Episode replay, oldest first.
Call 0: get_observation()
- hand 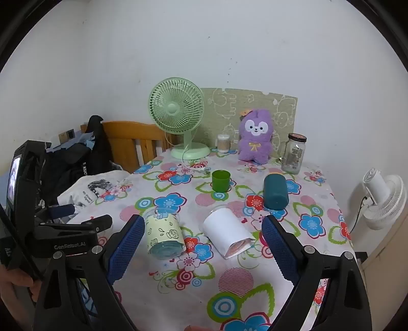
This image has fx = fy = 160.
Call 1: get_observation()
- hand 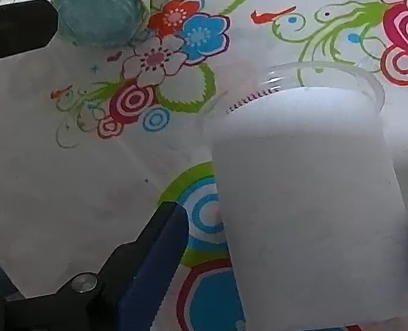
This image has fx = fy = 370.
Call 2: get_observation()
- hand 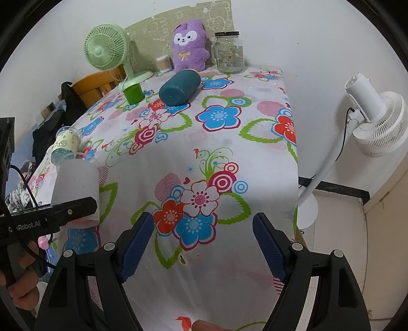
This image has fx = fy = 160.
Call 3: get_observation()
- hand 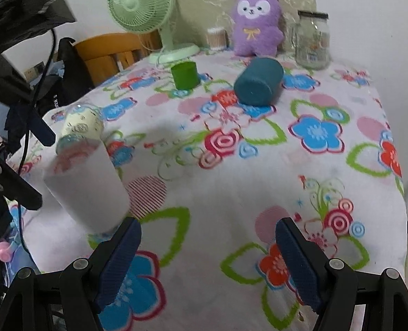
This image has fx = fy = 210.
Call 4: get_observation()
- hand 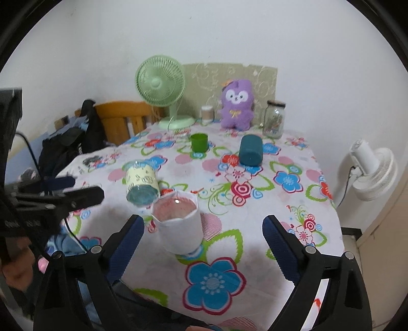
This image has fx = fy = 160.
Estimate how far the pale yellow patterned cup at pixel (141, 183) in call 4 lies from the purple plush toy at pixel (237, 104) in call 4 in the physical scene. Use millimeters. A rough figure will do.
around 488 millimeters
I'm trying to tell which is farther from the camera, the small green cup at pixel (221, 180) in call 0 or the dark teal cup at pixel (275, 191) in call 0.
the small green cup
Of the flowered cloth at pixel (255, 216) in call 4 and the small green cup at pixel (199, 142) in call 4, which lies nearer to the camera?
the flowered cloth
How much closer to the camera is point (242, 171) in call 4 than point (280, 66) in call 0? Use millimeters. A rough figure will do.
88 millimeters
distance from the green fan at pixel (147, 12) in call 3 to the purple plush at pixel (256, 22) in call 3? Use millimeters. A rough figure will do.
around 284 millimeters
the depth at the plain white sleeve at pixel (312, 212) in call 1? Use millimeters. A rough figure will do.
around 106 millimeters
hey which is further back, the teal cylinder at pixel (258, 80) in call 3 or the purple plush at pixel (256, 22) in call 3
the purple plush
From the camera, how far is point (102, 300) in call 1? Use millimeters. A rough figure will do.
around 80 millimeters
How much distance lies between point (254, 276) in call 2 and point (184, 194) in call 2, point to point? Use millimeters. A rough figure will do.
around 112 millimeters
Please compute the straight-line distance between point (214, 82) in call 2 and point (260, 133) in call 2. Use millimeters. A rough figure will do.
around 246 millimeters
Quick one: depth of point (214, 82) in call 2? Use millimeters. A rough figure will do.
around 369 millimeters
